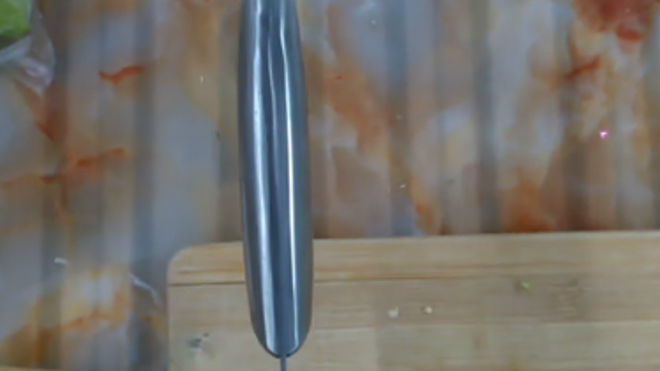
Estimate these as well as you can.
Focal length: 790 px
Is the spot at (307,29) more than 300 mm from where the picture was taken? Return a boolean. -> true
For this image, determine the depth of the spot at (585,341). No need to be exact. -> about 347 mm
checking depth order, the spot at (433,52) or the spot at (277,106) nearer the camera? -> the spot at (277,106)
I'd like to know the distance between the spot at (652,83) and the spot at (438,174). No need to be exact. -> about 111 mm
Find the depth of the spot at (652,83). No need to be exact. -> about 388 mm
What depth would a depth sensor at the camera report for the spot at (212,59)? No need to be exact. -> about 380 mm
Give the depth of the spot at (438,174) relative to the camera. No need to be exact. -> about 375 mm
